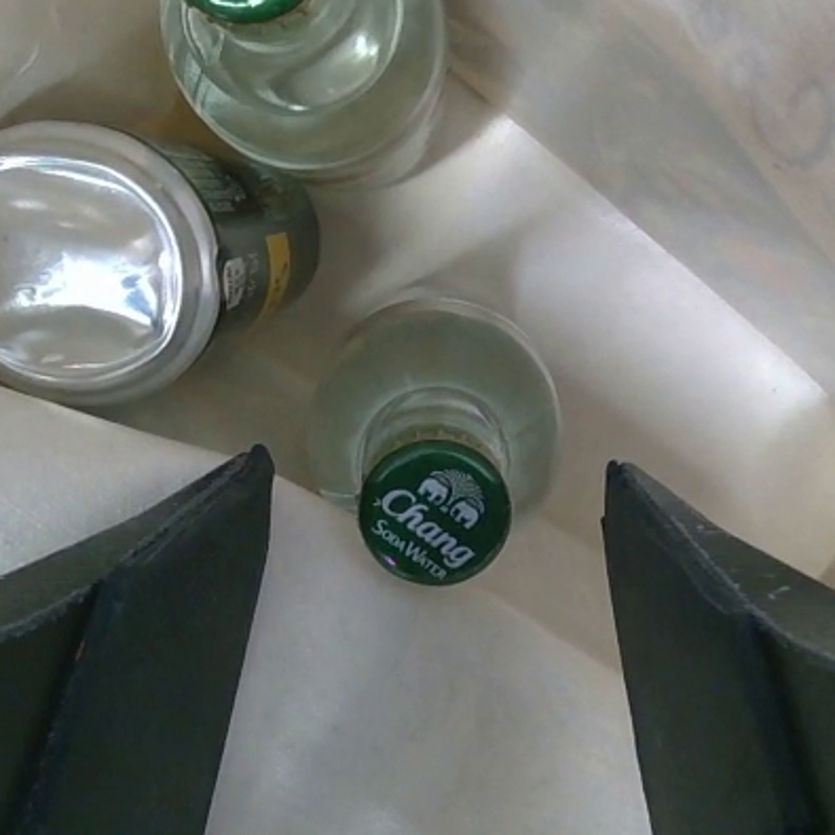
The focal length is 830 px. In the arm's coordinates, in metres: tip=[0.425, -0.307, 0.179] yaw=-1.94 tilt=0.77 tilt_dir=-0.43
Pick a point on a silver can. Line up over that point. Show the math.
Silver can: pixel (94, 250)
Going straight down, the gripper lands at: (435, 475)
Offset right in the picture ≈ -0.064 m
Offset up in the picture ≈ 0.040 m
Picture right, in the arm's axes = (cos(yaw), sin(yaw)) = (cos(-1.94), sin(-1.94)) = (-0.361, -0.933)
Picture up, in the arm's axes = (-sin(yaw), cos(yaw)) = (0.933, -0.361)
Move = offset right × picture right + offset up × picture up = -0.064 × (-0.361, -0.933) + 0.040 × (0.933, -0.361) = (0.060, 0.045) m
New position = tip + move = (0.425, -0.307) + (0.060, 0.045) = (0.485, -0.262) m
Length of the move = √(0.060² + 0.045²) = 0.075 m
Lined up to begin with (within 0.02 m)? 0.075 ≥ 0.02, so no
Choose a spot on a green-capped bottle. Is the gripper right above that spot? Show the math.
Green-capped bottle: pixel (305, 32)
Going straight down, the gripper lands at: (435, 475)
Offset right in the picture ≈ -0.024 m
Offset up in the picture ≈ 0.079 m
Picture right, in the arm's axes = (cos(yaw), sin(yaw)) = (cos(-1.94), sin(-1.94)) = (-0.361, -0.933)
Picture up, in the arm's axes = (-sin(yaw), cos(yaw)) = (0.933, -0.361)
Move = offset right × picture right + offset up × picture up = -0.024 × (-0.361, -0.933) + 0.079 × (0.933, -0.361) = (0.082, -0.006) m
New position = tip + move = (0.425, -0.307) + (0.082, -0.006) = (0.507, -0.313) m
Length of the move = √(0.082² + (-0.006)²) = 0.082 m
Lined up (within 0.02 m)? 0.082 ≥ 0.02, so no
